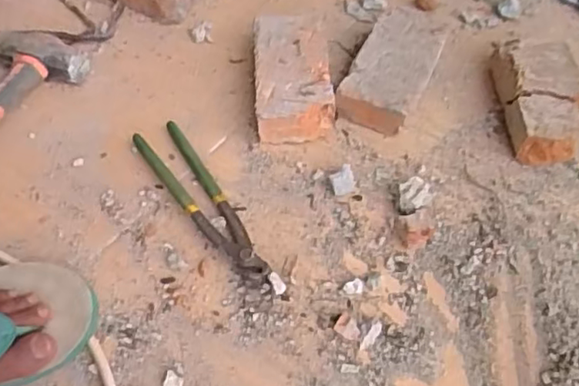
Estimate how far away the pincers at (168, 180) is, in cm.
60.0
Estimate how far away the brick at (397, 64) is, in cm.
70.2
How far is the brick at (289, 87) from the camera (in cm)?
68.8
